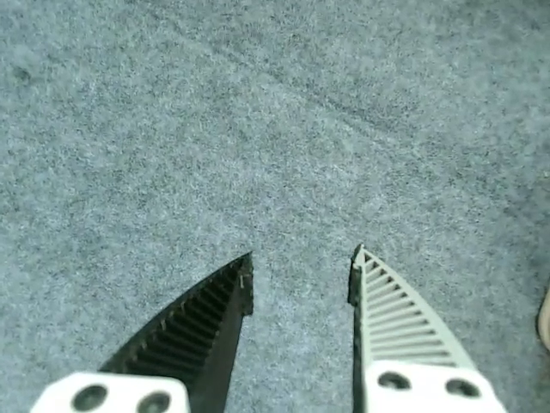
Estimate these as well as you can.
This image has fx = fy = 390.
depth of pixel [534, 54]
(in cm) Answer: 20 cm
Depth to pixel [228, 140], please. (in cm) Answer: 21 cm
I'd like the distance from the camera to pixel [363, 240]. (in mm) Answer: 204 mm
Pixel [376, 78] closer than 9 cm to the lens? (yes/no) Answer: No
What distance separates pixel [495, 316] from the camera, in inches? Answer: 8 in
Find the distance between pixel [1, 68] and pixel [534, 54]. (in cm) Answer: 29 cm
